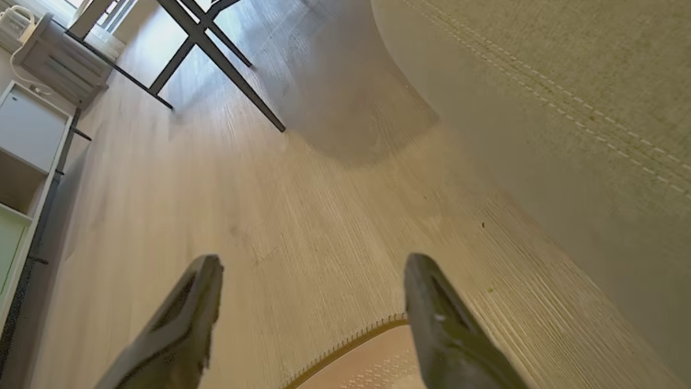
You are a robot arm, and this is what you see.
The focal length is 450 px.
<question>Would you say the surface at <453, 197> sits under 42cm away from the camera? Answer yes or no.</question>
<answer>No</answer>
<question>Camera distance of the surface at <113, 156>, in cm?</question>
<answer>The camera is 210.0cm from the surface at <113, 156>.</answer>
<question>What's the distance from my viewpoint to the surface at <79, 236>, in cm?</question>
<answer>I'd estimate 185.6cm.</answer>
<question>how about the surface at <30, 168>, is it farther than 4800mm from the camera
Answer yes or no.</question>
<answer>No</answer>
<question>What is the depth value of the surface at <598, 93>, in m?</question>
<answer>Approximately 0.219m.</answer>
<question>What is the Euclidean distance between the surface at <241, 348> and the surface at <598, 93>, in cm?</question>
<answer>They're about 74.9cm apart.</answer>
